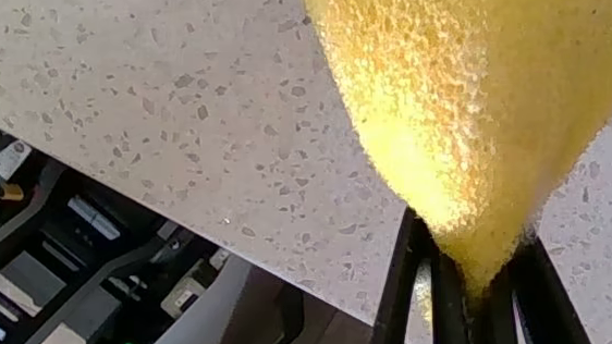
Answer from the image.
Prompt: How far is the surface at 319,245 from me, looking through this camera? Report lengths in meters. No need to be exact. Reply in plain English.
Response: Maybe 0.24 meters.

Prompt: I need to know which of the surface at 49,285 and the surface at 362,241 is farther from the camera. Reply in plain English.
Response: Farther: the surface at 49,285

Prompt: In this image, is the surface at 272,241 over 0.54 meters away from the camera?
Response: no

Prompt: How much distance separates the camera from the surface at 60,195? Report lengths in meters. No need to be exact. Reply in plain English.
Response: About 0.91 meters from the camera.

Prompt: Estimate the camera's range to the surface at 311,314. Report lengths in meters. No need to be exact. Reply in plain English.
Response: Roughly 1.11 meters from the viewpoint.

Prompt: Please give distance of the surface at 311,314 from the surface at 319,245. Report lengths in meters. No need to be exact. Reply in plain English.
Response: About 0.90 meters apart.

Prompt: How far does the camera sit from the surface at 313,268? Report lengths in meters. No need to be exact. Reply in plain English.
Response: Its depth is about 0.24 meters.

